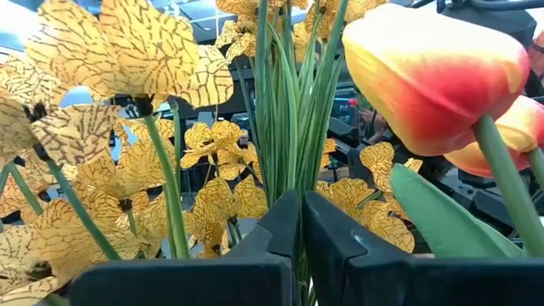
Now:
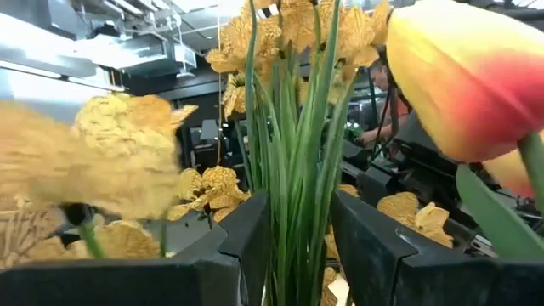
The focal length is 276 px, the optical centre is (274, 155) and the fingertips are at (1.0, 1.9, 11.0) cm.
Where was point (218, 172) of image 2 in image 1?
[225, 126]
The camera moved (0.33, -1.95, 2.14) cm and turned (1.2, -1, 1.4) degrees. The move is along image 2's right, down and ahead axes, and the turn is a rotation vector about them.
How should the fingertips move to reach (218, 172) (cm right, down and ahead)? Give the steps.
Match in image 1: (225, 126)
Lens distortion: small
Corrected for the turn = (225, 126) rotated by (-1.2, 1, -1.4) degrees = (229, 133)
Shift in y = 133 - 172 = -39 px
Pixels from centre = 133 - 155 = -22 px
Depth = (focal length · move down - pixels from centre · move ahead) / shift = (276 · (-1.95) - (-22) · 2.14) / (-39) = (-538.2 - (-47.08)) / (-39) = -491.12 / (-39) = 12.6 cm
Right of the camera = (x - centre x) · depth / focal length = (218 - 274) · 12.6 / 276 = -2.6 cm
Down from the camera = (y - centre y) · depth / focal length = (172 - 155) · 12.6 / 276 = 0.8 cm
Offset = (right, down, depth) - fingertips = (-2.6, 0.8, 12.6) - (1.0, 1.9, 11.0) = (-3.6, -1.1, 1.6) cm
Would closing now pinch that exact spot? no
